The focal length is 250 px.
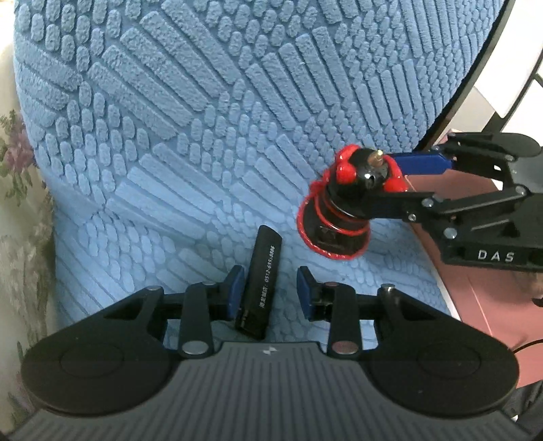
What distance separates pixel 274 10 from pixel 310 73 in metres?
0.044

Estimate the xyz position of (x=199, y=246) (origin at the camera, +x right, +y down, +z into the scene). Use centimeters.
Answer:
(-4.5, 2.0, 15.7)

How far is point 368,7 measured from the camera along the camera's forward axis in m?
0.094

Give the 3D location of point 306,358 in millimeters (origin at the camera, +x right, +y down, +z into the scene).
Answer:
(9, 37, 58)

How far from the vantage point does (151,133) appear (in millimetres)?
109

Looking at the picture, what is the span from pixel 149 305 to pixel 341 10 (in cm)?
15.6

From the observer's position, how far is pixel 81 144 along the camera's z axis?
0.094 metres

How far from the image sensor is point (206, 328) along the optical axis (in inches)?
2.77

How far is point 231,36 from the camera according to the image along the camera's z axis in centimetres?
9.0

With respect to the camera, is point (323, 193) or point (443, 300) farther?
point (443, 300)

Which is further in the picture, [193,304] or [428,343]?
[193,304]

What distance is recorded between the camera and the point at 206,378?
0.162ft

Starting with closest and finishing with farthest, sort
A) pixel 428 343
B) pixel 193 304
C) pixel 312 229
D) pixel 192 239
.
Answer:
pixel 428 343, pixel 193 304, pixel 192 239, pixel 312 229

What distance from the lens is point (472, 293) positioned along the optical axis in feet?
0.663

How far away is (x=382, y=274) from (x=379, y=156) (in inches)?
4.76

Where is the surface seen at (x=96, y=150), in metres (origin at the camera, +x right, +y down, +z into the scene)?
(-0.085, -0.031, 0.100)

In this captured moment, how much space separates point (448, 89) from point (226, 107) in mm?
199

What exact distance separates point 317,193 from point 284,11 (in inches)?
4.81

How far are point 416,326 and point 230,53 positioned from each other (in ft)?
0.420

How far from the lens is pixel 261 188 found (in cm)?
17.6

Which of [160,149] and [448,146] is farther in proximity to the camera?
[448,146]

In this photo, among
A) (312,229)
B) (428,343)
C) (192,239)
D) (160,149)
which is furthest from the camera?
(312,229)

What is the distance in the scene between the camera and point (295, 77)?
0.395 feet
